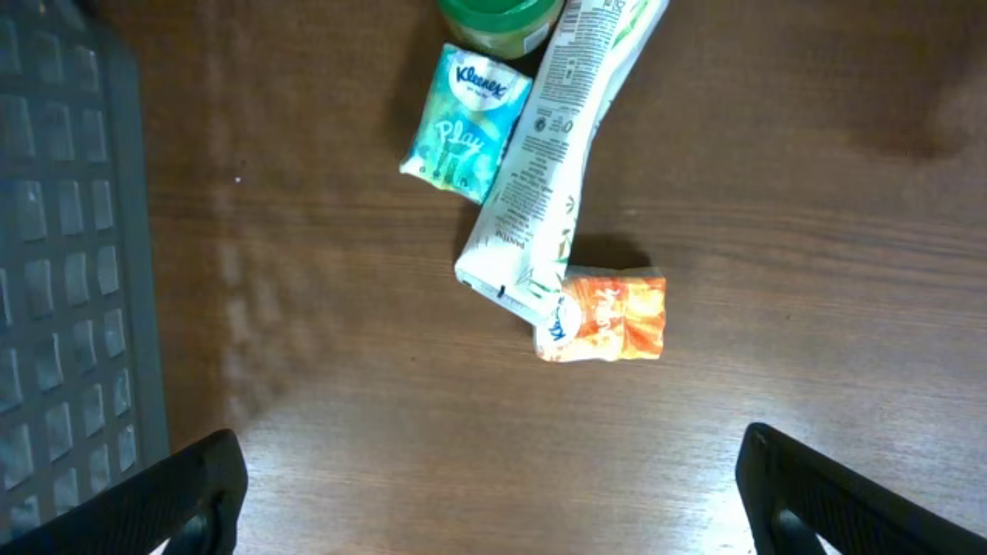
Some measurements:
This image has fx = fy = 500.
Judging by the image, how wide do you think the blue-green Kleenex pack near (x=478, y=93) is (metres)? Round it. 0.05 metres
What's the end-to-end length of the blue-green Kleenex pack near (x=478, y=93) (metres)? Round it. 0.07 metres
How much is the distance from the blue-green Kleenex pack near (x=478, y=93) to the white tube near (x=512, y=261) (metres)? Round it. 0.09 metres
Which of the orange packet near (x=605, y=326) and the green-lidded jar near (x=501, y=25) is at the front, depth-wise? the green-lidded jar
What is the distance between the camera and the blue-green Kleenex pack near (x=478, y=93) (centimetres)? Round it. 27 centimetres
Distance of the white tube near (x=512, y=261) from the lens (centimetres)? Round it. 28 centimetres
